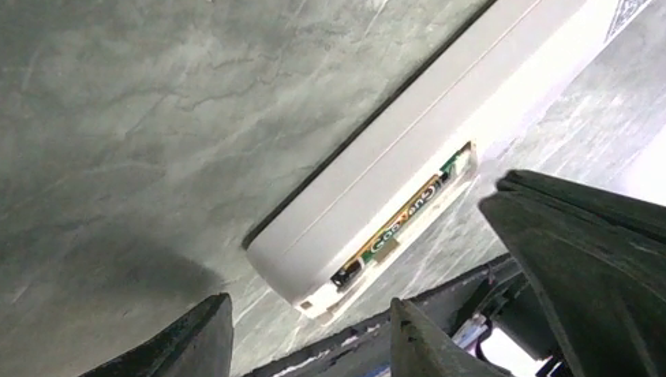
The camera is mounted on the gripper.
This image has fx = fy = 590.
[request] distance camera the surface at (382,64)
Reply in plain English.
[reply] It's roughly 136 mm from the lens.
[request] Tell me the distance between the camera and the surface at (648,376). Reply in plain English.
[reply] It's 139 mm away.
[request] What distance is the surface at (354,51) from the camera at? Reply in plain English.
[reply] Roughly 125 mm.
